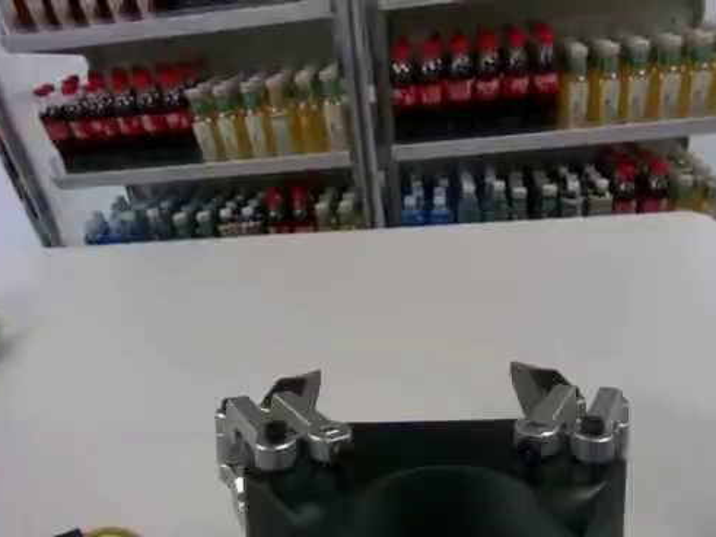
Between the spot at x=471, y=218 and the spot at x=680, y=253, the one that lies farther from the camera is the spot at x=471, y=218.
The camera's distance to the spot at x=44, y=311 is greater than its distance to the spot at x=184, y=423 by 198 millimetres.
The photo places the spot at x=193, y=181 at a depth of 1672 millimetres.
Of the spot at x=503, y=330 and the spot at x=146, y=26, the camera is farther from the spot at x=146, y=26.
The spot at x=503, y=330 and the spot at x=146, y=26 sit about 1258 millimetres from each other.
